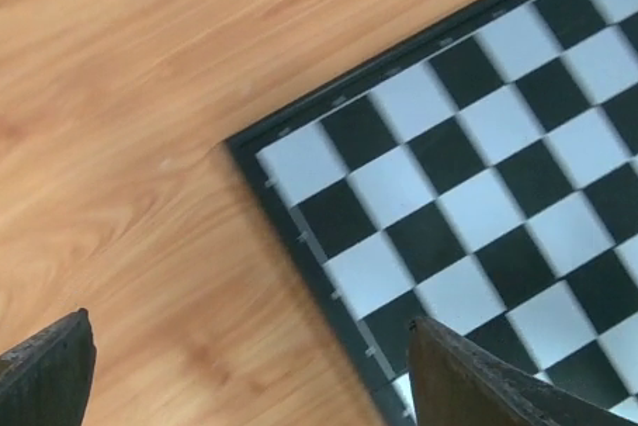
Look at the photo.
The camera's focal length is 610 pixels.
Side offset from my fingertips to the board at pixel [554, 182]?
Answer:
right: 0.17 m
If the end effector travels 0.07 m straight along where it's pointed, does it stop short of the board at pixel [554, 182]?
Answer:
yes
